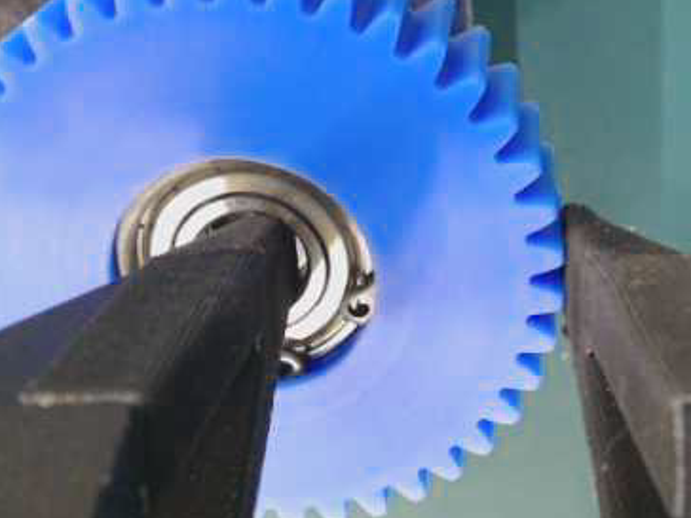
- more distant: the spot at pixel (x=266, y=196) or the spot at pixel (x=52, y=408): the spot at pixel (x=266, y=196)
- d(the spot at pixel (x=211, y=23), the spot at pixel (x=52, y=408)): 0.06 metres
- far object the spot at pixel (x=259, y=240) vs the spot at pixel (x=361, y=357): the spot at pixel (x=361, y=357)
